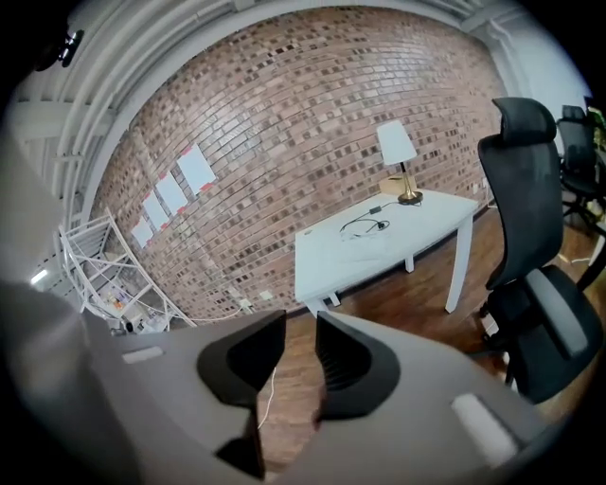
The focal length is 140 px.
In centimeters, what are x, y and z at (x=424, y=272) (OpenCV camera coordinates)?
(104.2, 27.1, 98.3)

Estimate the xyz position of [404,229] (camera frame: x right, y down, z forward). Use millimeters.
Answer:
(377, -40, 459)

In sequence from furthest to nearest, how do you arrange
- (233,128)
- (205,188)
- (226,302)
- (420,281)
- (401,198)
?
(226,302)
(420,281)
(205,188)
(233,128)
(401,198)

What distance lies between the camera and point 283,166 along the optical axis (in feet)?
2.690

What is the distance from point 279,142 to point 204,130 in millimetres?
528

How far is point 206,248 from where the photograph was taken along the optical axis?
100.8 centimetres

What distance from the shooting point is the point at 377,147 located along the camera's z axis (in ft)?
2.558

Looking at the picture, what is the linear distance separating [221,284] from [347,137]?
4.876 feet

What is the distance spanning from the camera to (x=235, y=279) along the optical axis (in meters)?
1.125

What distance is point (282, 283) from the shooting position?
115.1 centimetres

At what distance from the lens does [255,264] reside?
1075mm

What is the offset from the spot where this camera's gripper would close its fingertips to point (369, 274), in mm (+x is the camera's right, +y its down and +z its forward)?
(225, 55, 322)

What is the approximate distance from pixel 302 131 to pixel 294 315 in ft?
4.939

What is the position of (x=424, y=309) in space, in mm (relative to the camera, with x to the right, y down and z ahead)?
(862, 484, 766)

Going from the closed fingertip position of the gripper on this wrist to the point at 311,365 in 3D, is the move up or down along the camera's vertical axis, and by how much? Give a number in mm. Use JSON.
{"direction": "down", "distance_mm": 838}

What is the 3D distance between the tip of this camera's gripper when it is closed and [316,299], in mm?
418

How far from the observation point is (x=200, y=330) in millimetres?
63

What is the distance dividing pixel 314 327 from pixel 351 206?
101.3cm

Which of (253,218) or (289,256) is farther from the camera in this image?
(289,256)

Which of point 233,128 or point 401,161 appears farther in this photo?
point 233,128

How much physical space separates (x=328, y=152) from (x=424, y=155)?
766 mm

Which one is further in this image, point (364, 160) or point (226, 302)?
point (226, 302)

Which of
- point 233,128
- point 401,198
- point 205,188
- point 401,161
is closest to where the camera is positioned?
point 401,161

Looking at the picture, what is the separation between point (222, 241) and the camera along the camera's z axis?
99.2 centimetres

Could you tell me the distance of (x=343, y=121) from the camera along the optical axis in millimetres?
719

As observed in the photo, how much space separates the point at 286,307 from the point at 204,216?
1.030m

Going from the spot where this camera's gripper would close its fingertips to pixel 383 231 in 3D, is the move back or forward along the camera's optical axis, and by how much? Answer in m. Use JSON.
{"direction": "forward", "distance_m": 0.407}
